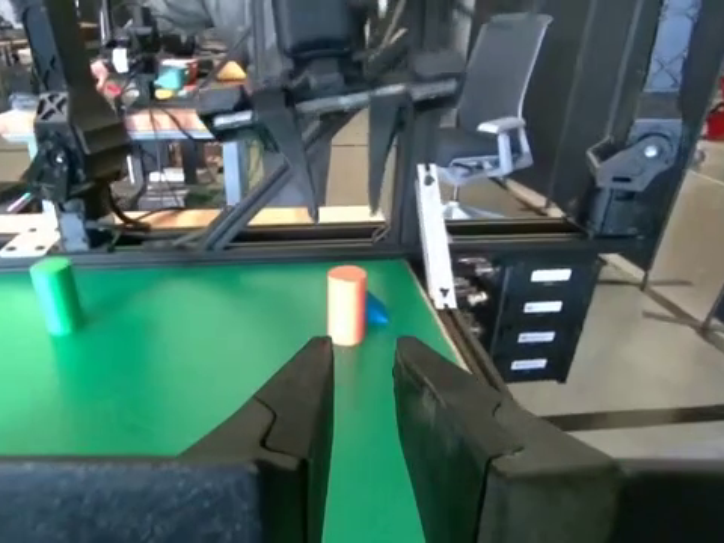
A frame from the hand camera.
The estimated depth of the spot at x=709, y=349 from the camera is 209 centimetres.
Between the spot at x=291, y=389 and the spot at x=42, y=281, the lens is nearest to the spot at x=291, y=389.
The spot at x=322, y=409 sits 7 centimetres from the camera.
A string stretched from the spot at x=291, y=389 to the spot at x=322, y=326 would measure 36 centimetres.
The spot at x=290, y=379 is at a depth of 8 centimetres.
The camera is separated from the spot at x=607, y=112 by 290 centimetres.
